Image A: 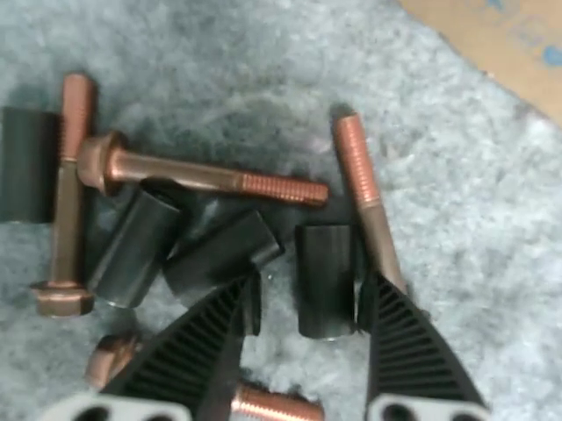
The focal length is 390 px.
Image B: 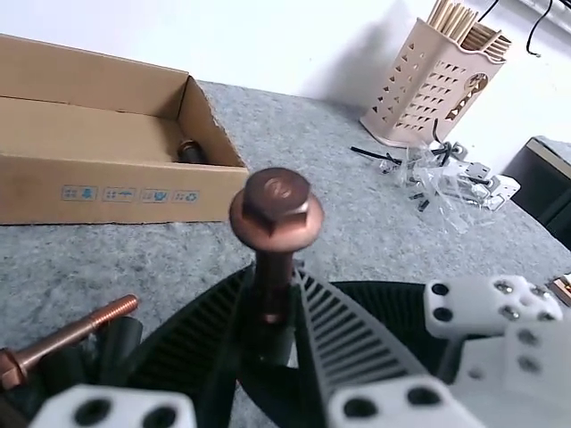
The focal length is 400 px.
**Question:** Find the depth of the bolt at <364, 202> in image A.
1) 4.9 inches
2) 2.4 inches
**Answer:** 1

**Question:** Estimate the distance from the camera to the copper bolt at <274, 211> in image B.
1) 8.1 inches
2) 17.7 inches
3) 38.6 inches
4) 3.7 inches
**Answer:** 4

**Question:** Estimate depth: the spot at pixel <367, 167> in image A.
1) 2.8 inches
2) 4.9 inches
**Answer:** 2

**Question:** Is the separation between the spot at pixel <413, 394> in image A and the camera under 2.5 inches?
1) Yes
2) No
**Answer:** 2

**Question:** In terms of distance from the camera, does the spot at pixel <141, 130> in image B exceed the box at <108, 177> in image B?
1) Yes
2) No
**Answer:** 1

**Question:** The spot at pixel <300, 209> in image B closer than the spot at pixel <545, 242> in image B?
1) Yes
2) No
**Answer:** 1

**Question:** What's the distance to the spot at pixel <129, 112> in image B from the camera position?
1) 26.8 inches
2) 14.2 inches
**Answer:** 2

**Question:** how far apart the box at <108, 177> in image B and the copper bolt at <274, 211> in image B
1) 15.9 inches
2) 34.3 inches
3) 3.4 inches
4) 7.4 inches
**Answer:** 4

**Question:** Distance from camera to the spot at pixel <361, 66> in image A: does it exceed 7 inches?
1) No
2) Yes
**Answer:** 1

